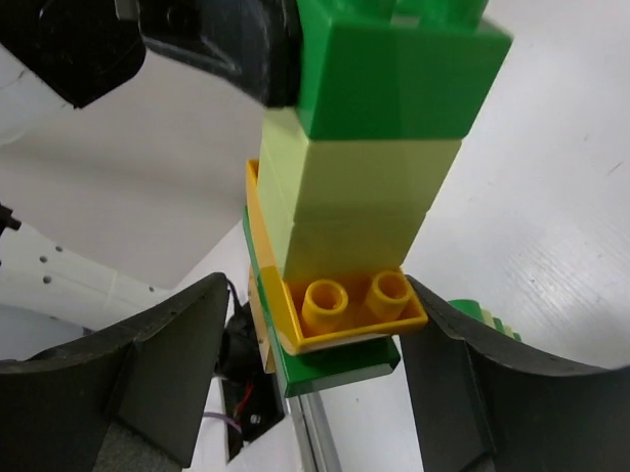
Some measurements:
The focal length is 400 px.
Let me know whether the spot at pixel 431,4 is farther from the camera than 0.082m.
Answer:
nope
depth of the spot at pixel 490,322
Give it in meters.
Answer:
Somewhere near 0.264m.
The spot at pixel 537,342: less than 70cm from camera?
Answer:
yep
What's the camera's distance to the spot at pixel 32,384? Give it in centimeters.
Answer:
It's about 5.4cm away.
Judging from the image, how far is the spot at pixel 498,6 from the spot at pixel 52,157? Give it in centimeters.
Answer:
They're about 68.5cm apart.
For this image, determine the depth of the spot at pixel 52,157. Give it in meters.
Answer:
Maybe 0.606m.
